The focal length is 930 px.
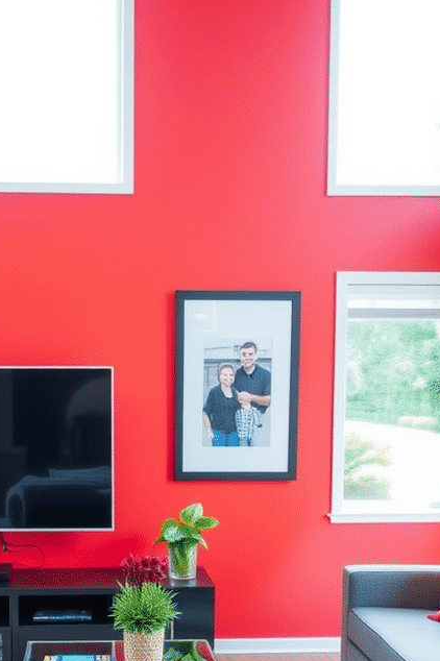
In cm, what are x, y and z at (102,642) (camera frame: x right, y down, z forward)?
(-43, 115, 330)

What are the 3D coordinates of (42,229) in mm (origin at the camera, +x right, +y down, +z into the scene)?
(-886, -492, 4663)

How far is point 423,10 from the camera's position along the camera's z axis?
5.14 meters

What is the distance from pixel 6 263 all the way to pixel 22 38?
1140mm

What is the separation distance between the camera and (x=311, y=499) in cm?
479

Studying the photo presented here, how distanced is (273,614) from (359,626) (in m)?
0.94

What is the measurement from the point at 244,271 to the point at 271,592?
5.40 ft

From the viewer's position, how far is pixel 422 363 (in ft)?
16.4

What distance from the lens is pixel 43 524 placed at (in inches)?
174

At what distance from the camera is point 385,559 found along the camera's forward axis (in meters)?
4.84

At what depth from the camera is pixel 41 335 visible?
4.64 metres

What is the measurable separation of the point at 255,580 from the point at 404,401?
1212mm

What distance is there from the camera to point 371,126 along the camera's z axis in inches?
199

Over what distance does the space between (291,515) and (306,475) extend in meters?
0.22

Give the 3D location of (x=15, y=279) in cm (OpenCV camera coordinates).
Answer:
(-102, -25, 463)

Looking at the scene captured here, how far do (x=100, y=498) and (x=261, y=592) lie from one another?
3.25 feet

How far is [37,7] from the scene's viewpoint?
15.9 feet

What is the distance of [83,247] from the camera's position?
469 cm
